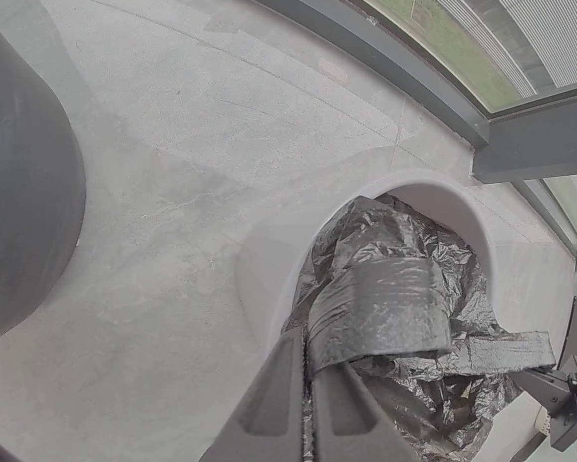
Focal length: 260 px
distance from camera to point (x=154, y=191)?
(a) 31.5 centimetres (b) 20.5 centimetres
a

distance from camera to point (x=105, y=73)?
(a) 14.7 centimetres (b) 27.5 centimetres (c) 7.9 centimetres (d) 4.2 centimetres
b

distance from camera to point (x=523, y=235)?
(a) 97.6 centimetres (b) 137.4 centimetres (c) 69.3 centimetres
c

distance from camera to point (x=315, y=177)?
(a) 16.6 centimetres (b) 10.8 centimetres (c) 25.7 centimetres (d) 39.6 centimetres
d

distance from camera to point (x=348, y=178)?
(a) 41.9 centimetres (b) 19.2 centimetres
a

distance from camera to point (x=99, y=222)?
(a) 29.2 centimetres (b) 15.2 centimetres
a

